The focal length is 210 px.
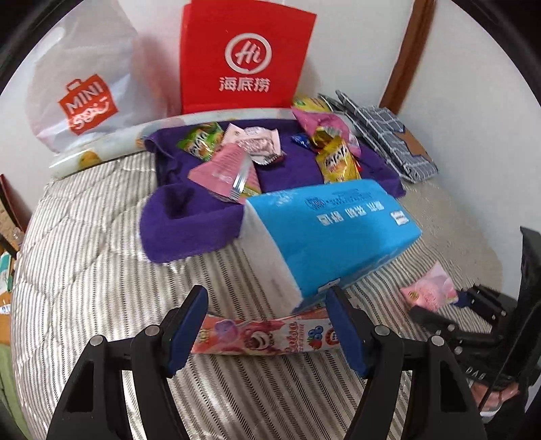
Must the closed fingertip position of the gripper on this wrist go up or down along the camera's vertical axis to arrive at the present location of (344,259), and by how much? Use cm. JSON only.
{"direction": "up", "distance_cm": 1.9}

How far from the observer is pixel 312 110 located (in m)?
0.410

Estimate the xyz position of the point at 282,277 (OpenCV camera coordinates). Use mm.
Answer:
(10, 26, 128)

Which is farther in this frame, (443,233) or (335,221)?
(443,233)

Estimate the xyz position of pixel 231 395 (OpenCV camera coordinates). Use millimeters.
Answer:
(-24, 109, 109)

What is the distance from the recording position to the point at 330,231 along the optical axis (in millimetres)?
139

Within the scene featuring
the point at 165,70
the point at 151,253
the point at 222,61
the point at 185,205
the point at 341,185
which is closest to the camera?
the point at 151,253

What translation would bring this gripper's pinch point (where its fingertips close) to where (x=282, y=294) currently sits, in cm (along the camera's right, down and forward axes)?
(1.1, 0.5, 0.5)

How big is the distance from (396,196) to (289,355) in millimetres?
298

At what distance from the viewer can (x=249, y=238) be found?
167mm

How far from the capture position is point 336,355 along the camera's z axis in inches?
5.40

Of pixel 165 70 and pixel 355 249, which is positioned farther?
pixel 165 70

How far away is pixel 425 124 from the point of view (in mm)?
470

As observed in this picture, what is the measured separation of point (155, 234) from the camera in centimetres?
15.0

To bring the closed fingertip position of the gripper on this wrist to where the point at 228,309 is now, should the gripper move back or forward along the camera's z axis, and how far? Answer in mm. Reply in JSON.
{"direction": "forward", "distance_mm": 23}

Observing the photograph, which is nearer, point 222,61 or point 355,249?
point 355,249

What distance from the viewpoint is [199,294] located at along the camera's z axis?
10.3 cm

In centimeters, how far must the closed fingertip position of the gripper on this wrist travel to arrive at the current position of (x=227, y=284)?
4.9

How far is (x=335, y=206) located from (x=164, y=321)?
13.9 centimetres

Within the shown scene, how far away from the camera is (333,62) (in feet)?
1.329

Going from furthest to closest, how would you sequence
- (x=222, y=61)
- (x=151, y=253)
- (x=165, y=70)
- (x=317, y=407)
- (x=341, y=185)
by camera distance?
(x=165, y=70) > (x=222, y=61) > (x=341, y=185) > (x=151, y=253) > (x=317, y=407)

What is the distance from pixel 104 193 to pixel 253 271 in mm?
222

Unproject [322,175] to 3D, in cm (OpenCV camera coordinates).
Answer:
(8.0, -8.6, 28.4)

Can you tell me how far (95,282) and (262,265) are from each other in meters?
0.157

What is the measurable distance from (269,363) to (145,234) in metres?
0.139

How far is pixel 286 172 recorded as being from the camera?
27.5 cm

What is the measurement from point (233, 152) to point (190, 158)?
10.3 centimetres
